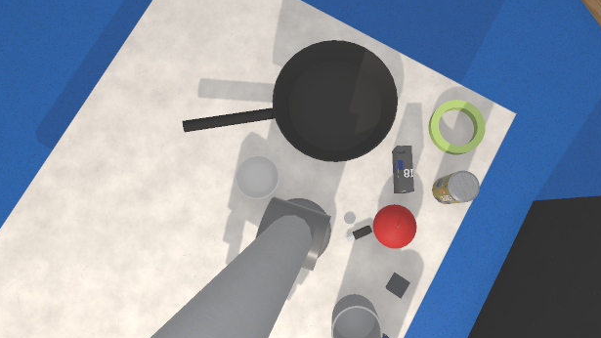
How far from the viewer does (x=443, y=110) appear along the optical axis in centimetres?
85.2

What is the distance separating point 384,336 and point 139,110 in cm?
64.1

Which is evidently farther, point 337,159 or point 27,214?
point 27,214

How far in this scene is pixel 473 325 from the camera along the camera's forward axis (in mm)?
1428

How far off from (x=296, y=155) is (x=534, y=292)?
76.3 centimetres

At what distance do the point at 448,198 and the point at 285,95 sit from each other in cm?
36.8

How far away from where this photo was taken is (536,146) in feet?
4.818

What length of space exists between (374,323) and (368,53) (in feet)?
1.679

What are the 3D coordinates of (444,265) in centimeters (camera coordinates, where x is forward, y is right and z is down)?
(145.6, 47.1, 31.4)

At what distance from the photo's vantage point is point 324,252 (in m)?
0.868

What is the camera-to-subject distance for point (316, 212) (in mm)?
742

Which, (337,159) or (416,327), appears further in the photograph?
(416,327)

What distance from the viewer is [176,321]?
0.311 metres

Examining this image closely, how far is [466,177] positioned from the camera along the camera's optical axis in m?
0.729

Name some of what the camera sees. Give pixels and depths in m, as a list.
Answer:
- can (456, 188): 0.728 m
- mug (354, 329): 0.845 m
- pan (326, 103): 0.893 m

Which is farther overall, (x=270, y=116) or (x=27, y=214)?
(x=27, y=214)

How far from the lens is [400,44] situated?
154.2cm

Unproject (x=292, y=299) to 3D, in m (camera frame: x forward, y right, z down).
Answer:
(0.864, -0.013, 0.244)
